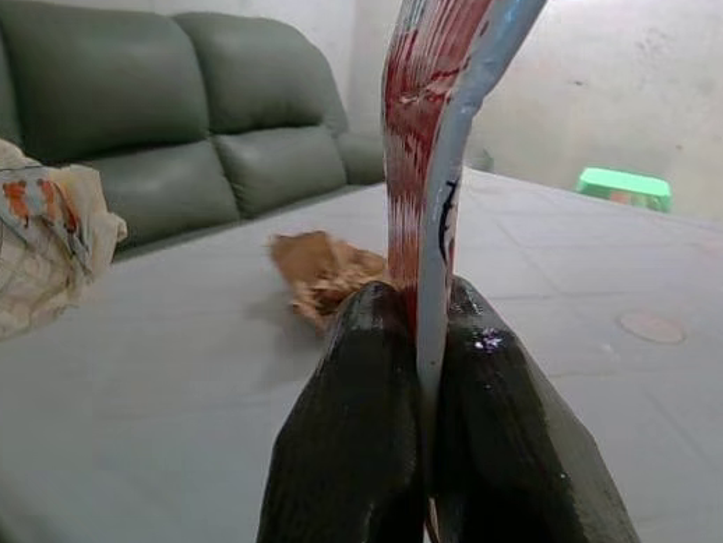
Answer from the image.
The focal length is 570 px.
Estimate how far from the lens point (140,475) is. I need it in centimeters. Approximately 26.1 centimeters
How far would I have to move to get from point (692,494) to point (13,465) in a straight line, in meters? Approximately 0.322 meters
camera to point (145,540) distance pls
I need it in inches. Approximately 9.0 inches
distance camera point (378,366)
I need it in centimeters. Approximately 6.5 centimeters
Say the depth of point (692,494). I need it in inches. Approximately 10.9 inches
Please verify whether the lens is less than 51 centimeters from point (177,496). Yes
